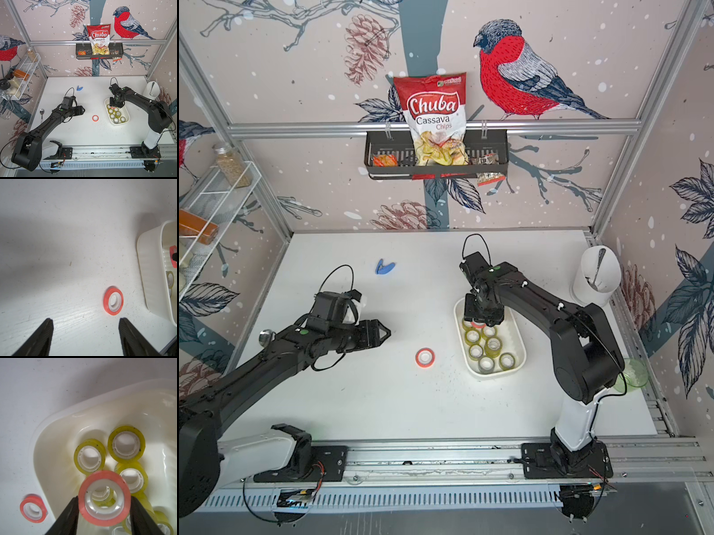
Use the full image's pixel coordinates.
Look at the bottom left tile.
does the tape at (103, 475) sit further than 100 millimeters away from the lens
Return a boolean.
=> false
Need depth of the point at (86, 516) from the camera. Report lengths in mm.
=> 90
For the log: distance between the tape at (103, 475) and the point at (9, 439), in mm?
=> 184
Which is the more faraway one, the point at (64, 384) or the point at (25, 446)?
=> point at (25, 446)
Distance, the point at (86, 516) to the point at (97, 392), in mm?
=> 135
